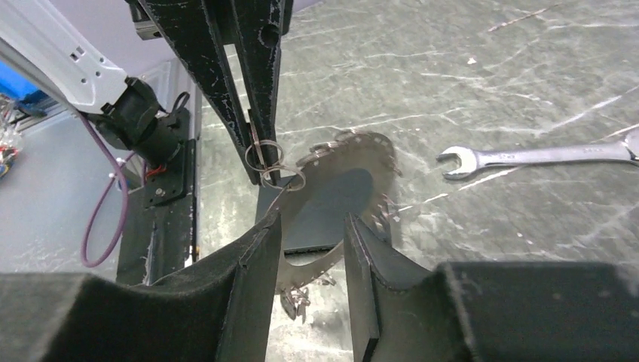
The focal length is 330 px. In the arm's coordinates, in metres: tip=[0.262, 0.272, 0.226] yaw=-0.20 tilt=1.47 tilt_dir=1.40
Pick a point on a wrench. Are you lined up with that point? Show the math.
Wrench: pixel (619, 151)
Spot straight below the gripper: (384, 316)
Gap right in the picture ~ 0.254 m
Gap up in the picture ~ 0.141 m
Picture right, in the arm's axes = (cos(yaw), sin(yaw)) = (cos(-0.20), sin(-0.20)) = (0.980, -0.199)
Picture up, in the arm's axes = (-sin(yaw), cos(yaw)) = (0.199, 0.980)
Move = gap right * picture right + gap up * picture up = 0.254 * (0.980, -0.199) + 0.141 * (0.199, 0.980) = (0.277, 0.088) m
Goal = tip + move = (0.262, 0.272) + (0.277, 0.088) = (0.539, 0.360) m
Distance to move = sqrt(0.277**2 + 0.088**2) = 0.291 m
Lined up (within 0.02 m)? 0.291 >= 0.02, so no
